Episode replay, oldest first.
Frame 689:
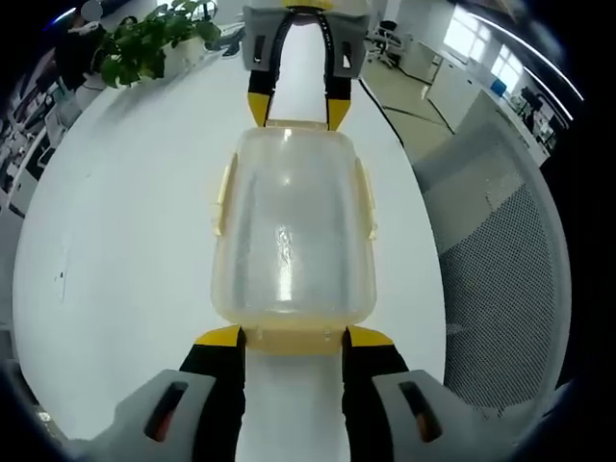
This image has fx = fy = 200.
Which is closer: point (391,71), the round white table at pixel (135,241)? round white table at pixel (135,241)
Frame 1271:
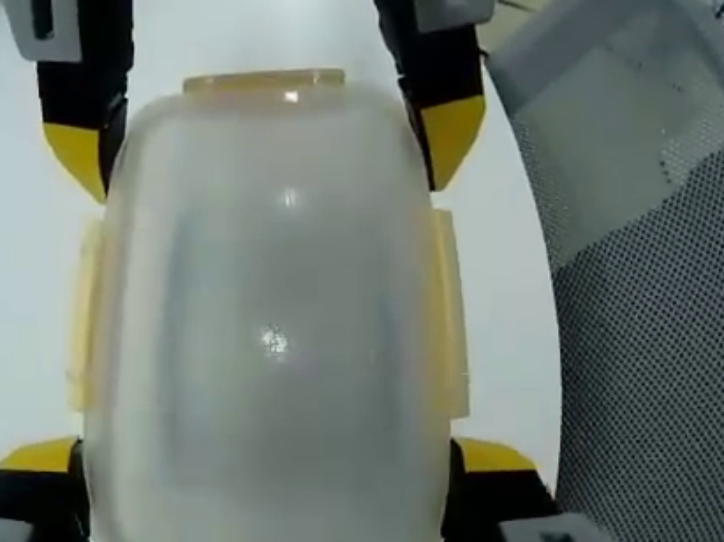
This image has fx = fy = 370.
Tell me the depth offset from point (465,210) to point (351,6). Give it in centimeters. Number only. 4.9
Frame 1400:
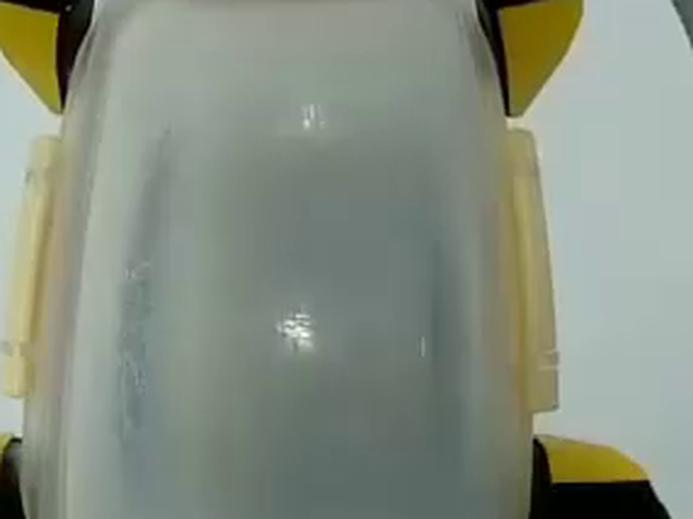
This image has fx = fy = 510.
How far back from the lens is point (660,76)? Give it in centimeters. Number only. 20.5
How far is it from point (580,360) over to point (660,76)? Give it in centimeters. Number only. 14.3
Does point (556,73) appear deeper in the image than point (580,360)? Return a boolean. true
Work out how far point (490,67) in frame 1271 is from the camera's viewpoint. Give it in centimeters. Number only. 25.0
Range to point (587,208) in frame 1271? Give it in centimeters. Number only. 21.6
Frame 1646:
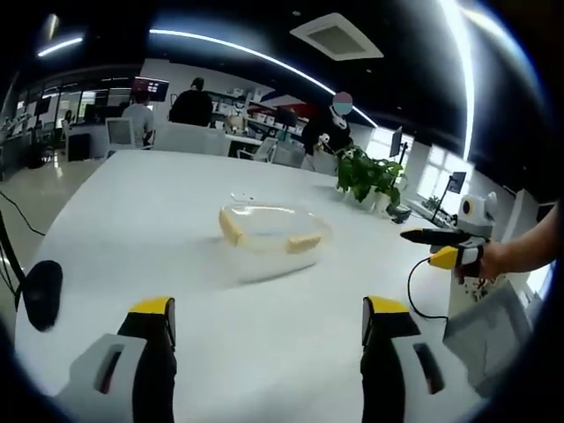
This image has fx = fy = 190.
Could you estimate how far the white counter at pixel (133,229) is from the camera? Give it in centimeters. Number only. 25.3
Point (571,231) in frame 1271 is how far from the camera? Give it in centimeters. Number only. 22.7
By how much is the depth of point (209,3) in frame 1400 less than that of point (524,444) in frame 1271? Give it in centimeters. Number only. 2.4
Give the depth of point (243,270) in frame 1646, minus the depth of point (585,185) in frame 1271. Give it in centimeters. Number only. 4.8
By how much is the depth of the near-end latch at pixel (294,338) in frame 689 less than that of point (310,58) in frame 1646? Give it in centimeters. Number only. 293.6
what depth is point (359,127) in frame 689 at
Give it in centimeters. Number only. 30.1
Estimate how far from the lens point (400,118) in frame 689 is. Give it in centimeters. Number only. 162.3
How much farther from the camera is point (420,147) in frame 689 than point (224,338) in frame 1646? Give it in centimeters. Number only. 132.2
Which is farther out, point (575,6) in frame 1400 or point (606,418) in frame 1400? point (606,418) in frame 1400
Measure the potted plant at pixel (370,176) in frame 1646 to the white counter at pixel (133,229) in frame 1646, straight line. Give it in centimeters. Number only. 84.0
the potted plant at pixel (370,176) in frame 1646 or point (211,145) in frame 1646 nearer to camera potted plant at pixel (370,176) in frame 1646
